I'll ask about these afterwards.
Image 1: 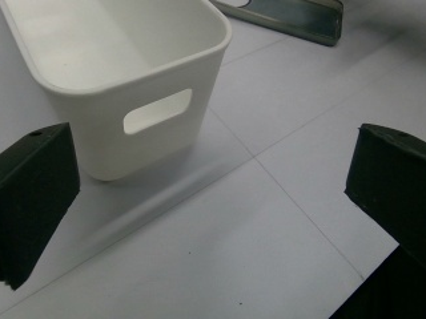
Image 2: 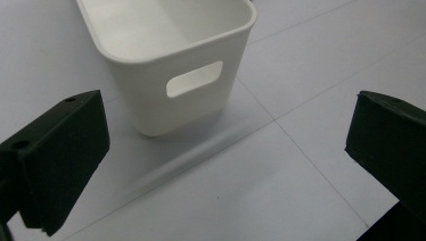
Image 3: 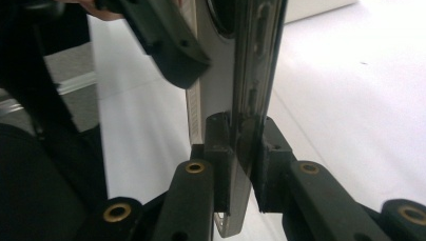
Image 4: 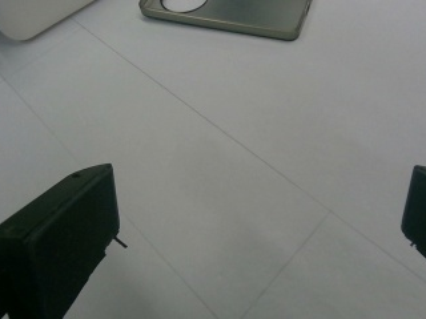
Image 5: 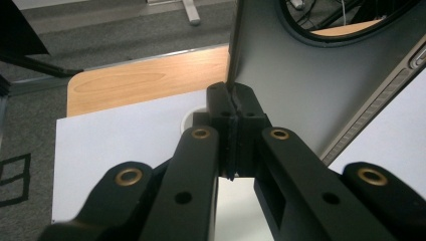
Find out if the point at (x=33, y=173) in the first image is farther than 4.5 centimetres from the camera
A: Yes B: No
A
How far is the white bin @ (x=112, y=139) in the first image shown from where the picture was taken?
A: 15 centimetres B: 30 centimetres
A
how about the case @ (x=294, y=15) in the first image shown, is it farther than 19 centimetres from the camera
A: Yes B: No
A
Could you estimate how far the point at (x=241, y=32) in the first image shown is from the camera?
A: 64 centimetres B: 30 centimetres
B
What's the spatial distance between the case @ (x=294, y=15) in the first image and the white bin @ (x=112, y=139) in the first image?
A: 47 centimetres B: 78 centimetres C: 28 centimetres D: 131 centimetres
C
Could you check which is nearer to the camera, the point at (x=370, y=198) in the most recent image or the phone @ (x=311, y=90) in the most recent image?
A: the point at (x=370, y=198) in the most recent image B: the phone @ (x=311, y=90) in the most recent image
A
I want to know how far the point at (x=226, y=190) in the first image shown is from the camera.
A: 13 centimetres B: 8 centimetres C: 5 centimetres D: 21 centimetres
D
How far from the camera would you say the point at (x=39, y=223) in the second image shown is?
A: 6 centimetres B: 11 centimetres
A
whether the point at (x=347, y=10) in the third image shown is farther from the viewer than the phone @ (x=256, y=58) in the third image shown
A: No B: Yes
B
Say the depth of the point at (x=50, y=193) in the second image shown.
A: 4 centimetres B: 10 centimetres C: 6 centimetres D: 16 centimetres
C
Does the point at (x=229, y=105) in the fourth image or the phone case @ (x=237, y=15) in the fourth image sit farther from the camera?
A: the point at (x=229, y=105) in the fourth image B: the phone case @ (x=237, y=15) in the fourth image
B
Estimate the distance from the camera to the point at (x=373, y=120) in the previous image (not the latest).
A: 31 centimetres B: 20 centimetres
B
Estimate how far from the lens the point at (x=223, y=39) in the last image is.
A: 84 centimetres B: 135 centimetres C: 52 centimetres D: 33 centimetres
B
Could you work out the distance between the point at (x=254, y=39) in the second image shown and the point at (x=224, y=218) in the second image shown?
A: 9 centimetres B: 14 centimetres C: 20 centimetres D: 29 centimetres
C
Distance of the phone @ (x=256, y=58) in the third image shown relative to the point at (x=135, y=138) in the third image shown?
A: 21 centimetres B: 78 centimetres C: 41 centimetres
A
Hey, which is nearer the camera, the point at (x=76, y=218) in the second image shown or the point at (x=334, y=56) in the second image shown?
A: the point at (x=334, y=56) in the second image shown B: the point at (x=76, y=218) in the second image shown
B
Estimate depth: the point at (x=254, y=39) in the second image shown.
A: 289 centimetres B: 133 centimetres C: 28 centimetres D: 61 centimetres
C
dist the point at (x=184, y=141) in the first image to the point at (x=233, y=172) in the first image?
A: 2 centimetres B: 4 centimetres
B
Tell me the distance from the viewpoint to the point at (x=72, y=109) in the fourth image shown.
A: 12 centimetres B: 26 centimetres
B
